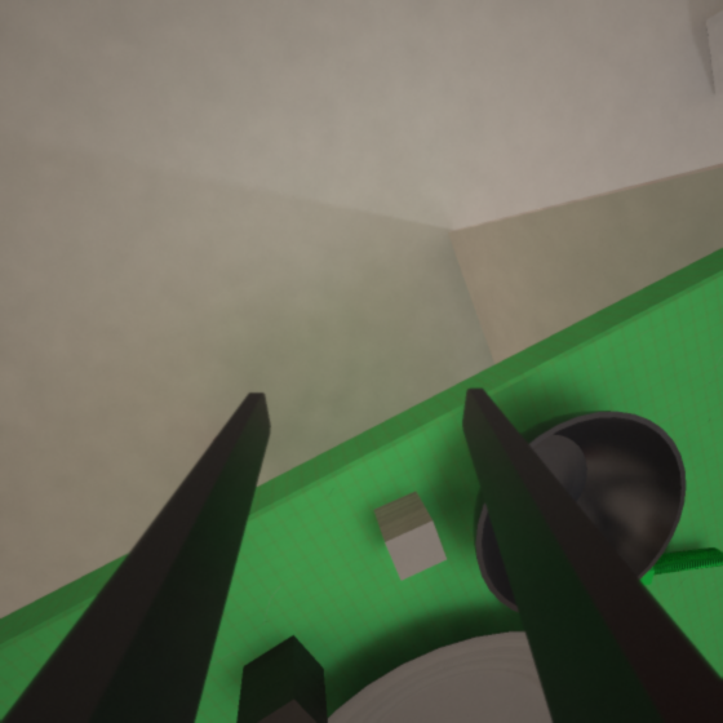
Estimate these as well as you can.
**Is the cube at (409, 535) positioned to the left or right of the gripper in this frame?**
right

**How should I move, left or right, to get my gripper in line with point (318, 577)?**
left

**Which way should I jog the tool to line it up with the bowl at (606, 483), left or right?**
right

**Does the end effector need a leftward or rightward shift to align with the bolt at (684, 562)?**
right

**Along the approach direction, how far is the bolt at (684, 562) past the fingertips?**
about 47 mm

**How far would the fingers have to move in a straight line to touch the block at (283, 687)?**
about 177 mm

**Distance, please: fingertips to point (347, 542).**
about 124 mm

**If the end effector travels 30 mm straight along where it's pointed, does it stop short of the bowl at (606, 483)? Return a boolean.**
true

